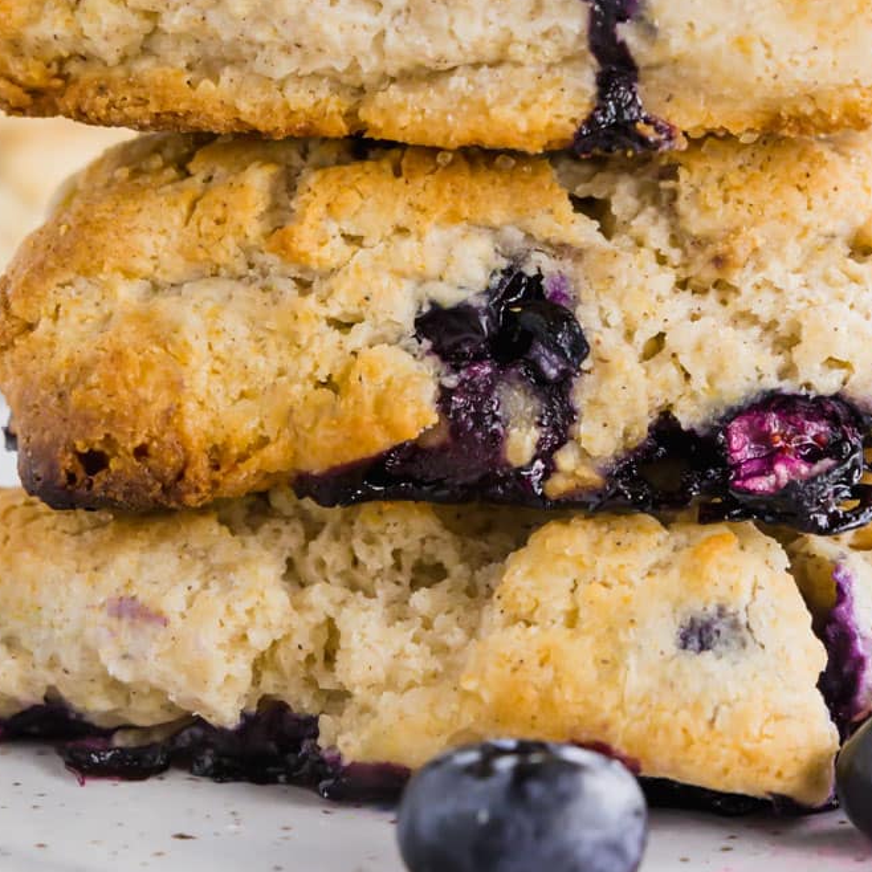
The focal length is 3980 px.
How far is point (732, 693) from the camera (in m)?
0.286
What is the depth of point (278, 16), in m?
0.291
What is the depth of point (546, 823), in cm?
26.3
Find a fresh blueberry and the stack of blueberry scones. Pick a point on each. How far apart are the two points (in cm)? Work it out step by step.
Fresh blueberry: at (521, 827), depth: about 26.2 cm
Stack of blueberry scones: at (504, 277), depth: about 29.6 cm
Difference in the image plane: about 3.5 cm
Depth difference = 29.6 - 26.2 = 3.4 cm
Straight-line distance = sqrt(difference in the image plane^2 + depth difference^2) = sqrt(3.5^2 + 3.4^2) = 4.9 cm
